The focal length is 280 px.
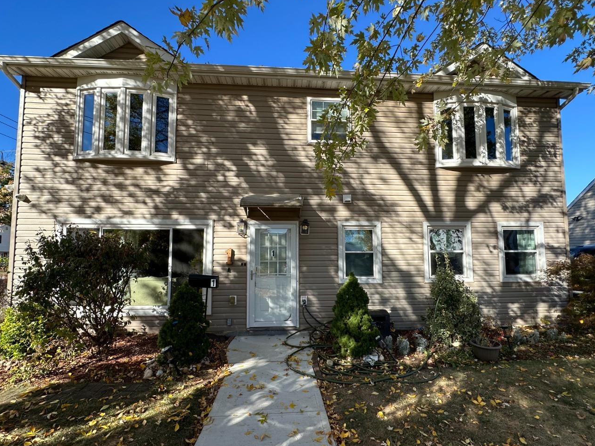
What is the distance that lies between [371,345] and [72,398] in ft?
13.9

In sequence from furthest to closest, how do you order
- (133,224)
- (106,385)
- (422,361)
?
(133,224) > (422,361) > (106,385)

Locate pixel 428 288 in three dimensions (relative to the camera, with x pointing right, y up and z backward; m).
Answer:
(3.01, -1.52, -6.31)

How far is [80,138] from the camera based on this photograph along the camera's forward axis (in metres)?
6.13

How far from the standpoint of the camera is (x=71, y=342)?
4484 millimetres

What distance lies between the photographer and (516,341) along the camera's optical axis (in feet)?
17.6

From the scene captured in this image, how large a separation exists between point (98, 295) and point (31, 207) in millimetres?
3138

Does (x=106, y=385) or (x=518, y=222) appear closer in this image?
(x=106, y=385)

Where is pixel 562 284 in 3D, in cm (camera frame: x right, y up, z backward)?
(635, -147, -656)

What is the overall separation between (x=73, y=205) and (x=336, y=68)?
235 inches

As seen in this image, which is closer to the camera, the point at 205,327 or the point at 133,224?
the point at 205,327

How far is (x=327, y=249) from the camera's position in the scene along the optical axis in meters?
6.24

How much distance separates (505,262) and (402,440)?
223 inches

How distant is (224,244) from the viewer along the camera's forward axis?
20.0ft

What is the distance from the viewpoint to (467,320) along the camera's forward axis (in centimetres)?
498

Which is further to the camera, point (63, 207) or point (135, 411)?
point (63, 207)

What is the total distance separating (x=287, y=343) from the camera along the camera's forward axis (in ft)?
17.3

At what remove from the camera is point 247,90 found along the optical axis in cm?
654

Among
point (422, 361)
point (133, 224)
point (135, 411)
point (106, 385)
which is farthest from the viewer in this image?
point (133, 224)

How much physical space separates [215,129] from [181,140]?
0.78 meters

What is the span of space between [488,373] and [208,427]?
4109mm

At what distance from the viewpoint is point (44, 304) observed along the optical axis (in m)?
4.26

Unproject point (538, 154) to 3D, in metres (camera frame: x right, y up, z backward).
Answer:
(6.02, 1.69, -6.98)
